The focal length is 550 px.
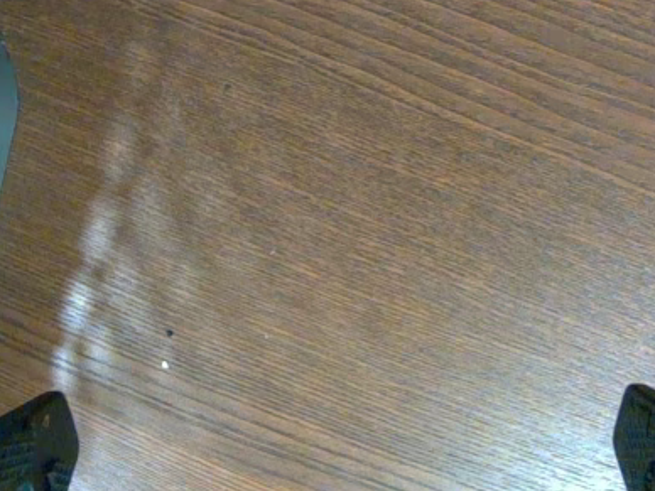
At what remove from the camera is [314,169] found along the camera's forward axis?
21.0 cm

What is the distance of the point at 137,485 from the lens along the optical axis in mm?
266

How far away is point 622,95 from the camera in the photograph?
0.592 ft

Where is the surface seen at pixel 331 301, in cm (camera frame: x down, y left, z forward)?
(2.2, -0.2, 22.2)

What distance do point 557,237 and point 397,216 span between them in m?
0.059

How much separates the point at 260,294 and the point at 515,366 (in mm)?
105

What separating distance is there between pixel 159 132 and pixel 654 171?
0.185 metres

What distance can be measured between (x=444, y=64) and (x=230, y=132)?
0.280 ft

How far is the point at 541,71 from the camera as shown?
0.184 metres

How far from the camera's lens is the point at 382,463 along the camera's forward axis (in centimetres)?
23.4

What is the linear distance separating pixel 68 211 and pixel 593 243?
21.2 cm

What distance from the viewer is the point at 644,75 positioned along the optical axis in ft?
0.582

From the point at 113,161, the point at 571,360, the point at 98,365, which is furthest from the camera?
the point at 98,365

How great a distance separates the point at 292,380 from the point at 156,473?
0.283 ft

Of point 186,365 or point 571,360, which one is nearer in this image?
point 571,360

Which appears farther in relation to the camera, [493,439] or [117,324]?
[117,324]

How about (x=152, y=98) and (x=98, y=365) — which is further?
(x=98, y=365)

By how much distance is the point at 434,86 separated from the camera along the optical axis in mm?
193

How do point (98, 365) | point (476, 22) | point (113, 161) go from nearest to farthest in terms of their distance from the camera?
point (476, 22)
point (113, 161)
point (98, 365)

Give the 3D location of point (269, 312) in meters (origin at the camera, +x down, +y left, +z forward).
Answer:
(0.028, 0.024, 0.229)

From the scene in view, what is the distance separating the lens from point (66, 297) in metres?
0.249

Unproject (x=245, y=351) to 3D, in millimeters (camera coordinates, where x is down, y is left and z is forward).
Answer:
(45, 34, 236)

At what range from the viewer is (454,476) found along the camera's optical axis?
228 millimetres
